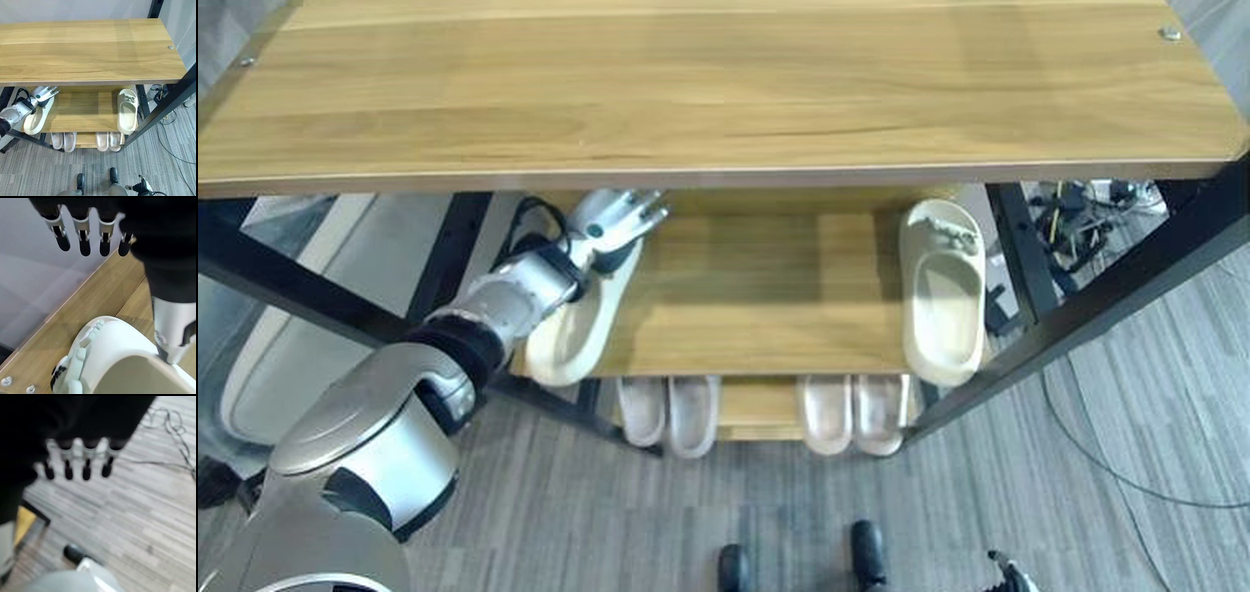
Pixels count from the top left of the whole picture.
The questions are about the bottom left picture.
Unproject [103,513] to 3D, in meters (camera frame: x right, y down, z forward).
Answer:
(0.026, 0.102, 0.680)

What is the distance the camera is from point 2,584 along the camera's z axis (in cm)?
10.7

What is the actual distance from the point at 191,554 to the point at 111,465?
68.7 centimetres

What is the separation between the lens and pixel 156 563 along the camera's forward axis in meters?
0.587

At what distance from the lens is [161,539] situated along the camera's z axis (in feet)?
2.097

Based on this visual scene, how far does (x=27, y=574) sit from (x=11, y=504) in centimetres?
65.0

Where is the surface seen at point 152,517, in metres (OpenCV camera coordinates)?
(0.273, 0.121, 0.685)

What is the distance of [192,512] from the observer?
71.2cm

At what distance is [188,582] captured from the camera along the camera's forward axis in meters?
0.564

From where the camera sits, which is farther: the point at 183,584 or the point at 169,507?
the point at 169,507

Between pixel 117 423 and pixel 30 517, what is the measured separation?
56.9 centimetres

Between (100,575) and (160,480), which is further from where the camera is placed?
(160,480)

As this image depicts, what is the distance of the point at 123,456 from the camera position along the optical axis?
859mm

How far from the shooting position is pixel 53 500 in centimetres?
69.6

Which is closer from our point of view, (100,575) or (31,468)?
(31,468)

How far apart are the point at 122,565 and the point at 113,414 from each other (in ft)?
2.033

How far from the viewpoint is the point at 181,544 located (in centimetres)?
63.5

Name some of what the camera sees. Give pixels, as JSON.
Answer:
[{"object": "floor", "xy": [152, 518]}]
